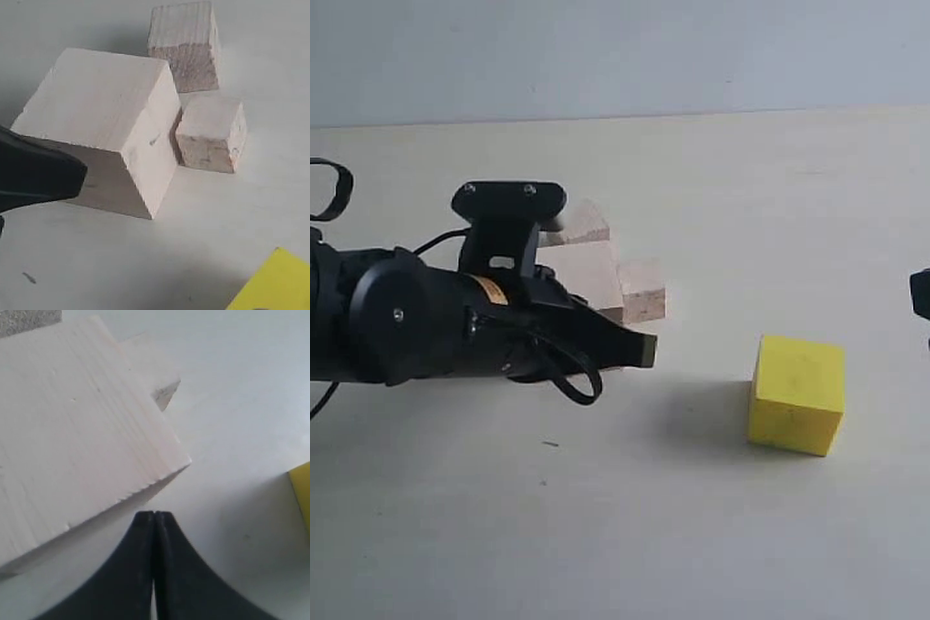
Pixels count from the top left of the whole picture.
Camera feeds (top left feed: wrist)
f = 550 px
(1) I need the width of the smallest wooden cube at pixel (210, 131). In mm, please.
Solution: 51
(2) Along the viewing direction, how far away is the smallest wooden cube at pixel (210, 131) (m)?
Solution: 0.382
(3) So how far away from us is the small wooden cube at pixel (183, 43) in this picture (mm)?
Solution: 419
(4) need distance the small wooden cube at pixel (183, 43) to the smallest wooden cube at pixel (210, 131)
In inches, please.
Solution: 3.3
